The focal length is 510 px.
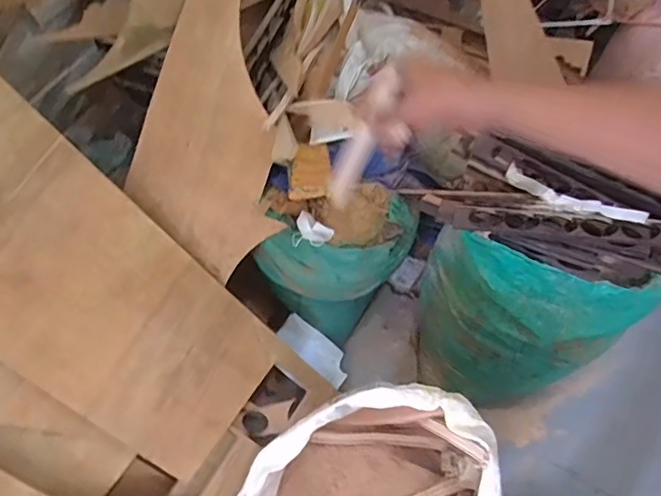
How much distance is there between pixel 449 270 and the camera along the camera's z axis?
109.5cm

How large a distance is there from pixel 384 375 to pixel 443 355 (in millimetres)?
204

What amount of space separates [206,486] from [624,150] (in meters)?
1.155

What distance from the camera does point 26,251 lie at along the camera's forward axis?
938 mm

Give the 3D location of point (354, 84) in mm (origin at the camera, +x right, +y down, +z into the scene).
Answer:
(57, -387, 1218)

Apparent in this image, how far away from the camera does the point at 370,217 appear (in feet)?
3.691

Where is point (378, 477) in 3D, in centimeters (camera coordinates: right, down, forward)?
(7.7, 37.0, 82.8)

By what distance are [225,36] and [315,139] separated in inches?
11.26

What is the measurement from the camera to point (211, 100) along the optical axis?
3.509 ft

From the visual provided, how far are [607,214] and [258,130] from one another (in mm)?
681

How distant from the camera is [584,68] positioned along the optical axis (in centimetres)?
141.6

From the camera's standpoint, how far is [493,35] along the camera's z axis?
1.288 m

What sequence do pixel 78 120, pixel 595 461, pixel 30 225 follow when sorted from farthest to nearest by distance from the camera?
pixel 78 120, pixel 595 461, pixel 30 225

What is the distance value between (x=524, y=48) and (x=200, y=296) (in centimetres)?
101.2

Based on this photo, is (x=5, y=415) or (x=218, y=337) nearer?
(x=5, y=415)

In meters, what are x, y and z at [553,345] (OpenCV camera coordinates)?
(0.421, 0.184, 0.971)

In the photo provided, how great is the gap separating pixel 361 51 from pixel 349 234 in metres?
0.448

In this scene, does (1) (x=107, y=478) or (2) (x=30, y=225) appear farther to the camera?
(1) (x=107, y=478)

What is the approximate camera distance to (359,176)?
3.740ft

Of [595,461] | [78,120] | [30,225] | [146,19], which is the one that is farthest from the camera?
[78,120]

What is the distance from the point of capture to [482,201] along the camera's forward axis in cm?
92.3

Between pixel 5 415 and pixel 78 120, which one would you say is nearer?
pixel 5 415

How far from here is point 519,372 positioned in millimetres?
1127
